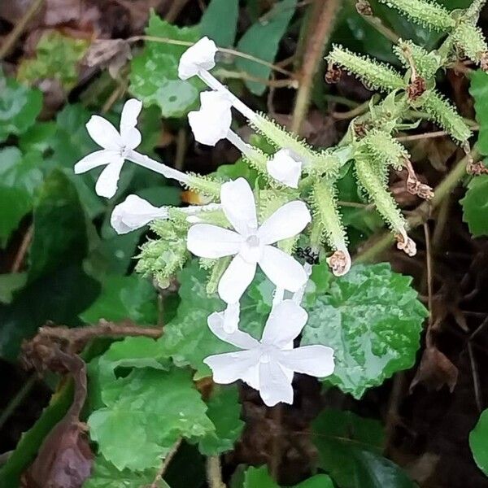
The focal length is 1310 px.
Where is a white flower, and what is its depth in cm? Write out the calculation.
Location: (270, 355)
Endpoints: (203, 360), (332, 352)
Span in the image = √((332 - 203)² + (360 - 352)²) = 129 px
True span ≈ 1.7 cm
Depth = focal length × true span / span in the image = 1310 × 1.7 / 129 = 17.3 cm
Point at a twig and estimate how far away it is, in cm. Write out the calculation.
Location: (221, 50)
Endpoints: (128, 37), (293, 73)
Span in the image = √((293 - 128)² + (73 - 37)²) = 169 px
True span ≈ 3.0 cm
Depth = focal length × true span / span in the image = 1310 × 3.0 / 169 = 23.3 cm
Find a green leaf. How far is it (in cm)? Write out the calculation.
Location: (368, 325)
Endpoints: (346, 392), (385, 263)
Span in the image = √((385 - 346)² + (392 - 263)²) = 135 px
True span ≈ 2.1 cm
Depth = focal length × true span / span in the image = 1310 × 2.1 / 135 = 20.4 cm
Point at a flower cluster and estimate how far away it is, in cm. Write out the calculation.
Location: (283, 195)
Endpoints: (163, 283), (478, 3)
Span in the image = √((478 - 163)² + (283 - 3)²) = 421 px
True span ≈ 5.8 cm
Depth = focal length × true span / span in the image = 1310 × 5.8 / 421 = 18.0 cm
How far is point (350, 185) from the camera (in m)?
0.217
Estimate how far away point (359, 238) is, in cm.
22.4
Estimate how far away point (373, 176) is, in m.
0.181
